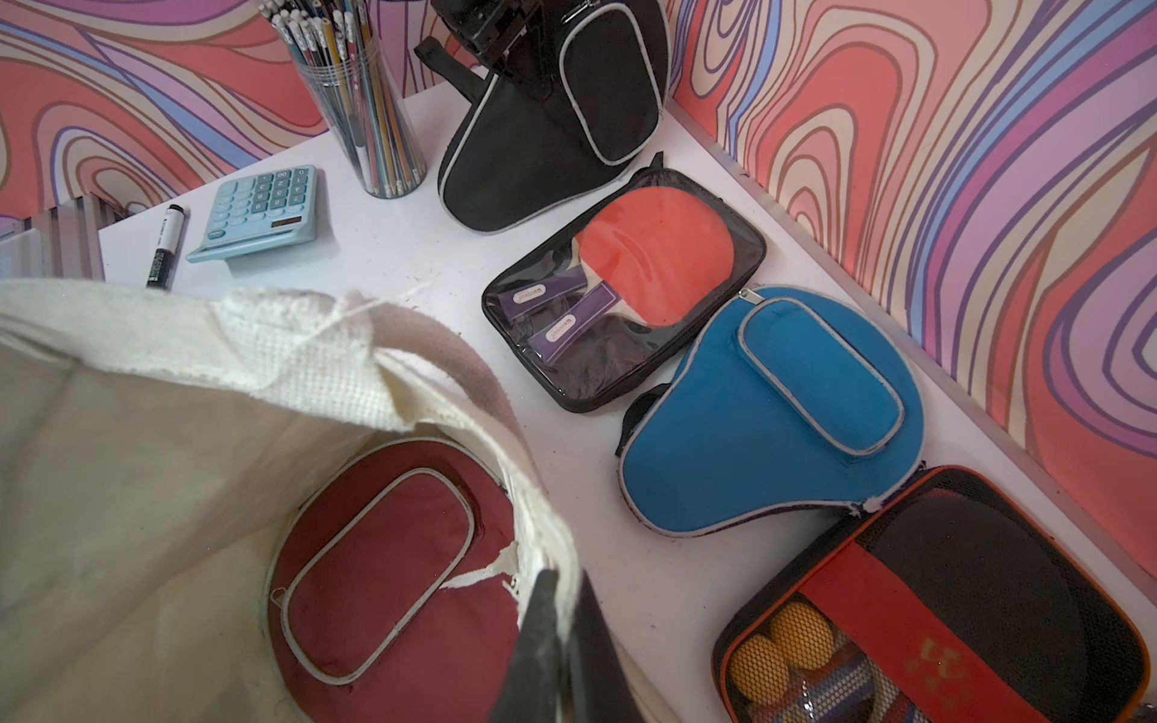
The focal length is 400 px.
Q: Should a centred tool travel towards or away from the right side of the frame to grab the blue calculator located at column 263, row 217?
A: Away from.
Q: A hand reaching in from which edge of the photo is more likely to knock the blue case located at column 785, row 423, right or left?
A: Right.
